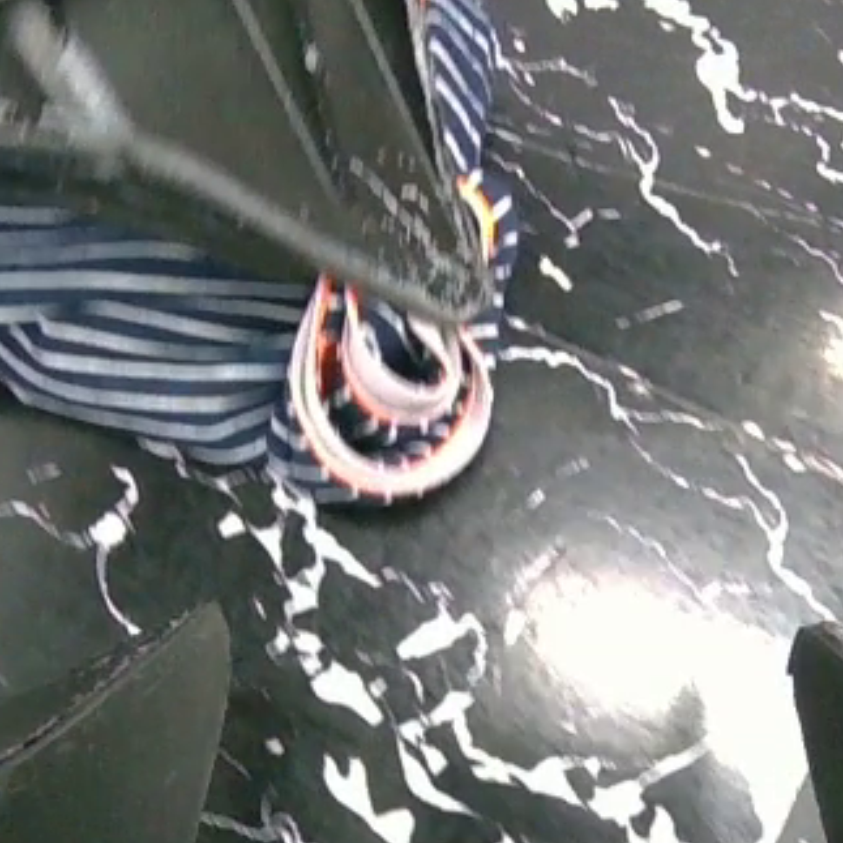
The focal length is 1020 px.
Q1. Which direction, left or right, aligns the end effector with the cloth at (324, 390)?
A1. Left

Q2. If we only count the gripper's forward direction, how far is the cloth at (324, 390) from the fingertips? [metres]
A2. 0.056 metres

